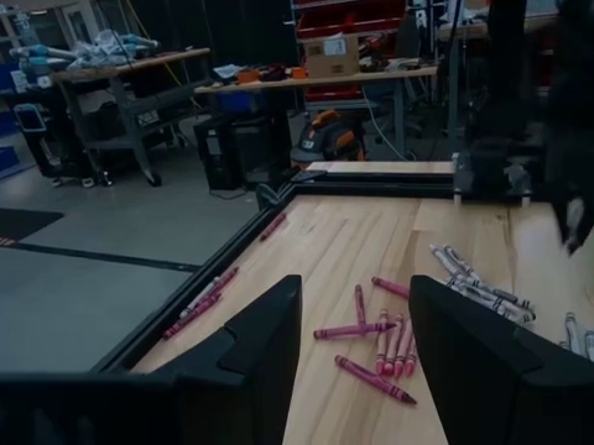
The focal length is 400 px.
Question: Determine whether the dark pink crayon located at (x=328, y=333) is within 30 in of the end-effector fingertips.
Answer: Yes.

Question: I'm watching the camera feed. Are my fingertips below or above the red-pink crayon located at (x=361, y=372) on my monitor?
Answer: Above.

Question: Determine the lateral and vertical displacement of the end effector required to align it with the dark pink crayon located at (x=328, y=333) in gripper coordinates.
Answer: Left by 0.4 in, then down by 8.1 in.

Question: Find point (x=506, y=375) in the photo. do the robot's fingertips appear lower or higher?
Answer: Higher.

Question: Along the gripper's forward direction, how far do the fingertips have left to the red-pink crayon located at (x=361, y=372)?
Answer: About 8.6 in.

